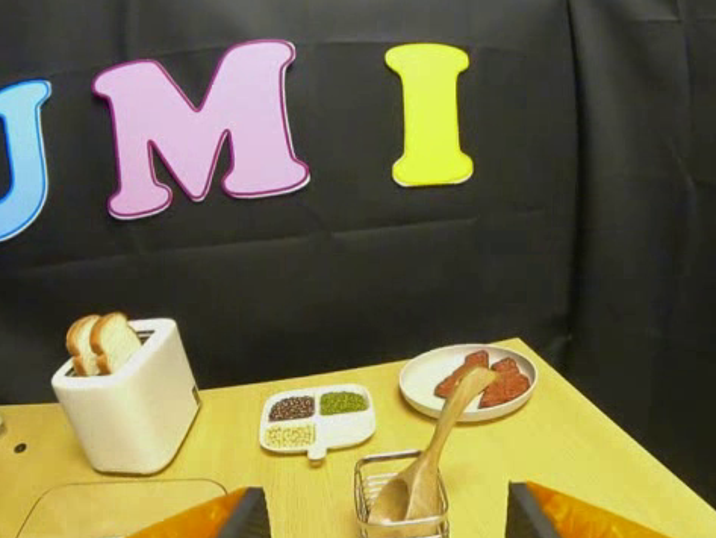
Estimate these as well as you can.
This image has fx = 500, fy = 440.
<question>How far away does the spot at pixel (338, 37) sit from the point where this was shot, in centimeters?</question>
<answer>Around 80.8cm</answer>
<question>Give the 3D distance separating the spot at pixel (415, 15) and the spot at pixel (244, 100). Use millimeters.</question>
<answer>Around 392mm</answer>
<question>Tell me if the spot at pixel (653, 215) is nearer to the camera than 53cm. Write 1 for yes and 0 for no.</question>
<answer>0</answer>
